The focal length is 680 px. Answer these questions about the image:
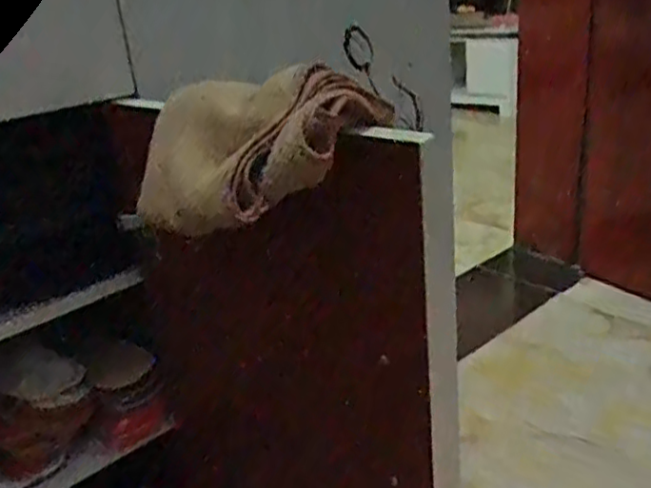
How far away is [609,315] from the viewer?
184.3 cm

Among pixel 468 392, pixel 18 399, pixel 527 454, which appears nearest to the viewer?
pixel 18 399

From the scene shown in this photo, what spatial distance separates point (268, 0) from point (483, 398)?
1.22m

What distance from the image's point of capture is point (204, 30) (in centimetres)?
49.7

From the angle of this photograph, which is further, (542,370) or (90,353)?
(542,370)

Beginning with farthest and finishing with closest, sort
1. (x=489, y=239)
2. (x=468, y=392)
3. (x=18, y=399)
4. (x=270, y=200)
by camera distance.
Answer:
(x=489, y=239) > (x=468, y=392) > (x=18, y=399) > (x=270, y=200)

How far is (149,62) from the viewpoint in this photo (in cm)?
52.1

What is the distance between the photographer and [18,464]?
2.005 ft

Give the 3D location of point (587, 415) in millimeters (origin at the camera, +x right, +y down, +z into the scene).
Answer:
(553, 361, 1431)

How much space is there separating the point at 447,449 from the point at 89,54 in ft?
2.97

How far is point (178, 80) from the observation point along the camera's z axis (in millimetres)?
522

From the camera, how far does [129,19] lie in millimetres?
511

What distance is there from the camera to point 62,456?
624mm

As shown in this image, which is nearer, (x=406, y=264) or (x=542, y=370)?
(x=406, y=264)

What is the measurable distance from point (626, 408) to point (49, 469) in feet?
4.38

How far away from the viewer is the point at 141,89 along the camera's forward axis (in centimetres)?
53.2

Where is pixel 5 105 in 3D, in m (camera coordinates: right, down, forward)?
(-0.252, -0.109, 0.539)

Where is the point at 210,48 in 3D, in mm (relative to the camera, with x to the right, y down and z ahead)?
(-85, -144, 504)

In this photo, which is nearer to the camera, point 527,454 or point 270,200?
point 270,200

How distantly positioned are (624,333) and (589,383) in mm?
269

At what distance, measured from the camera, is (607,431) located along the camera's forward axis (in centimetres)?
139.9

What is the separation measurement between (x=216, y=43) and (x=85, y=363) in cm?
31.9

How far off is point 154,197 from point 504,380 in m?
1.28
